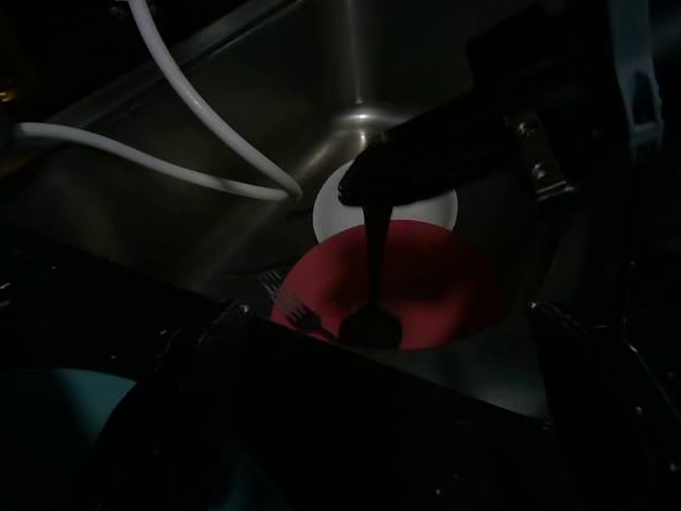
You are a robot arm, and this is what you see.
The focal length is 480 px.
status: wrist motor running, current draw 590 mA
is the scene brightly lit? no, it's quite dark
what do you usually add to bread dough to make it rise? yeast
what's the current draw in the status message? 590 mA
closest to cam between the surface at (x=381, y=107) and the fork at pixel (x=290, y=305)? fork at pixel (x=290, y=305)
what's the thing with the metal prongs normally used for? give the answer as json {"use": "picking up and eating food"}
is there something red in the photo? yes, there is
